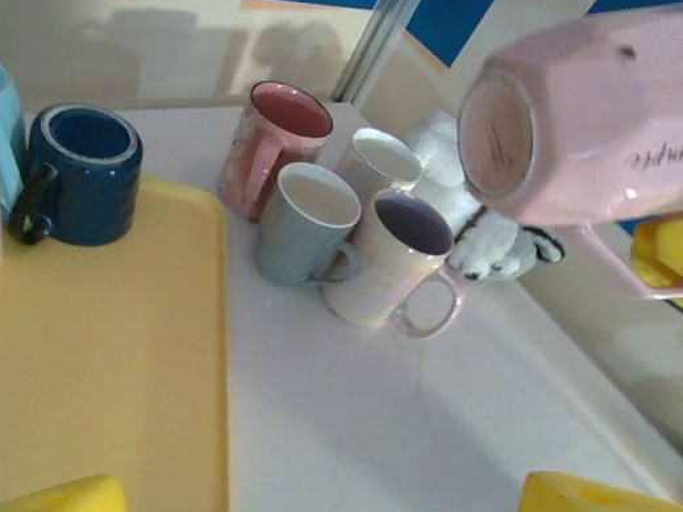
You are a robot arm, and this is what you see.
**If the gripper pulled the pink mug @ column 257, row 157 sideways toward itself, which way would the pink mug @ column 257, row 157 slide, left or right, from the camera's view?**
right

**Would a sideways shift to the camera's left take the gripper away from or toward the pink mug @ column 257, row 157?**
toward

